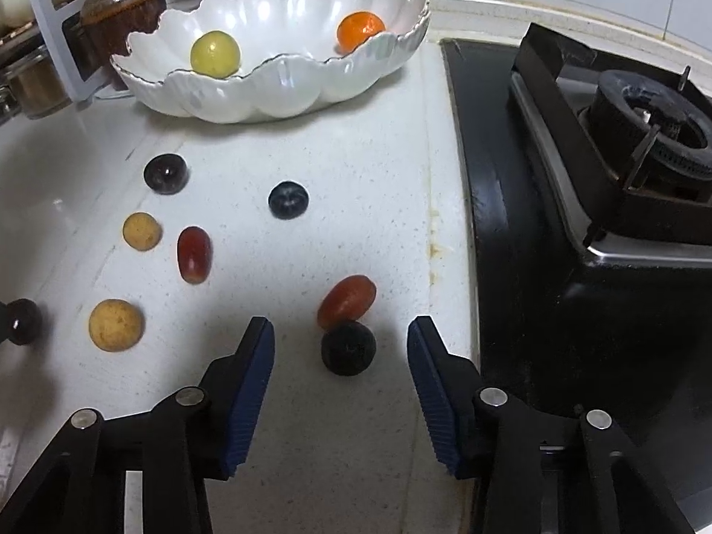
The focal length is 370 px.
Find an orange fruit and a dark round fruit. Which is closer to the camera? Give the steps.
Orange fruit: at (357, 26), depth ≈ 29.9 cm
Dark round fruit: at (350, 342), depth ≈ 14.1 cm
Comparison: 14.1 < 29.9
Closer to the camera: dark round fruit
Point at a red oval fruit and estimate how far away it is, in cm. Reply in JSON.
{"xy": [192, 241], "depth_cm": 17.9}
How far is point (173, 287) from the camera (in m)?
0.179
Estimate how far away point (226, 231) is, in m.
0.202
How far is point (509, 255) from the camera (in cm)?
17.2
